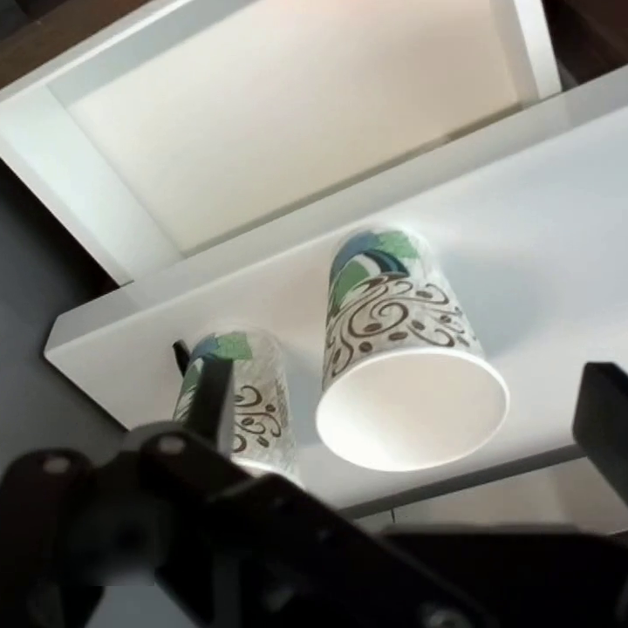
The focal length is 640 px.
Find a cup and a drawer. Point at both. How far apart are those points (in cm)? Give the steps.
Cup: pixel (413, 402), depth ≈ 30.0 cm
Drawer: pixel (231, 105), depth ≈ 46.4 cm
Difference across the image ≈ 21.7 cm
Depth difference = 46.4 - 30.0 = 16.4 cm
Distance = √(difference across the image² + depth difference²) = √(21.7² + 16.4²) = 27.2 cm
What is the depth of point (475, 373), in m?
0.278
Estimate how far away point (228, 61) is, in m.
0.442
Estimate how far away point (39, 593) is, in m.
0.081
